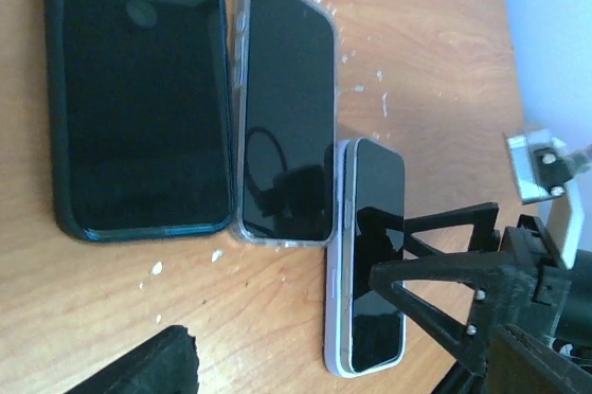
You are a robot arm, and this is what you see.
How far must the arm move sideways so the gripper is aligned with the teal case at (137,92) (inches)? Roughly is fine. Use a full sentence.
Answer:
Seen from the wrist camera, the teal case at (137,92) is offset from the fingertips by 3 inches left.
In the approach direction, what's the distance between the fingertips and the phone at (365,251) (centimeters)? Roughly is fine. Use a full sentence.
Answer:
Projected onto the approach axis, the distance from the fingertips to the phone at (365,251) comes to 16 centimeters.
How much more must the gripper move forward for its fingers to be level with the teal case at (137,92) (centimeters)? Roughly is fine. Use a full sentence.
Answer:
The gripper's remaining advance to be level with the teal case at (137,92) is 10 centimeters.
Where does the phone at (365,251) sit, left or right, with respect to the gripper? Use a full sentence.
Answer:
The phone at (365,251) is positioned to the gripper's right.
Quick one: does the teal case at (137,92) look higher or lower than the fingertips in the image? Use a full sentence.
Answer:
In the image, the teal case at (137,92) appears higher than the fingertips.
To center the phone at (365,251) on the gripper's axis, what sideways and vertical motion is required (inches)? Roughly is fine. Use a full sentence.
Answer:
The sideways and vertical offset from the gripper's axis to the phone at (365,251) is 1 inch right and 3 inches down.
